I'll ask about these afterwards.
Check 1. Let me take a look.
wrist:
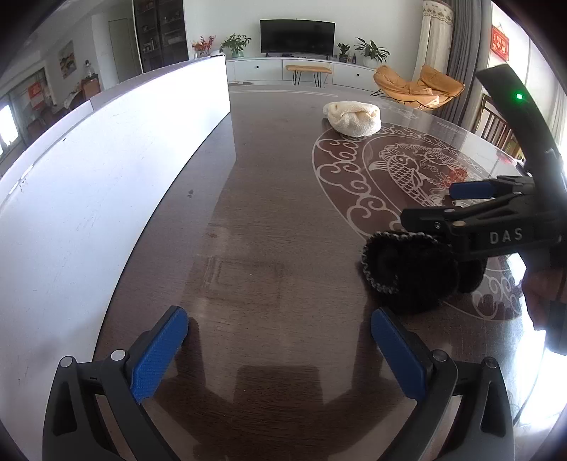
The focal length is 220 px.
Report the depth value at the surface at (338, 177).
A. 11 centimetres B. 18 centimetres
B
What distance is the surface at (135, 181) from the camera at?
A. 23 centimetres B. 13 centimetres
B
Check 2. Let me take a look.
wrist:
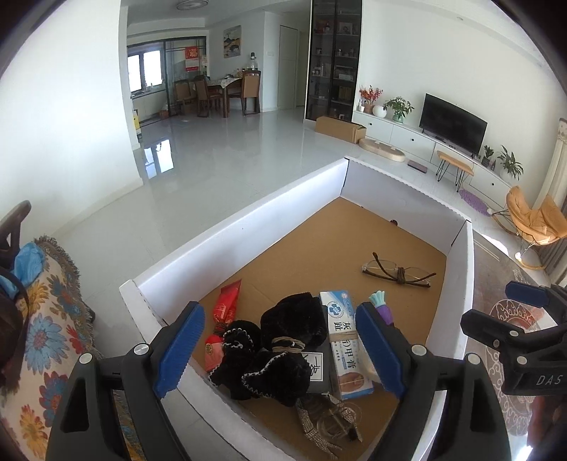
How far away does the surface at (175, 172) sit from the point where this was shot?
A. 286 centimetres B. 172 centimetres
B
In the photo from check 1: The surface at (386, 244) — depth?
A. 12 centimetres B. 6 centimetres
A
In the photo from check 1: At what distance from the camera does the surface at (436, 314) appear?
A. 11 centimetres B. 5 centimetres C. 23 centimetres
A
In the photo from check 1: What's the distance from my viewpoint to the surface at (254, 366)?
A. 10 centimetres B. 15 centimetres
A
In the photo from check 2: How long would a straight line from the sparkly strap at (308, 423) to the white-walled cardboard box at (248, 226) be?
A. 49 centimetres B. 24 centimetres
B
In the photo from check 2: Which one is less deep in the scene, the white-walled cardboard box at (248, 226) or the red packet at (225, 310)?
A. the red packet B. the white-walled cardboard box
A
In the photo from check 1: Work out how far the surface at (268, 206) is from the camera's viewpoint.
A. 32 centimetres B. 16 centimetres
B
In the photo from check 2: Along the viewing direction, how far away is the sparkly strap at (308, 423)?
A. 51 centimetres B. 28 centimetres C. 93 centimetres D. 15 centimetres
D
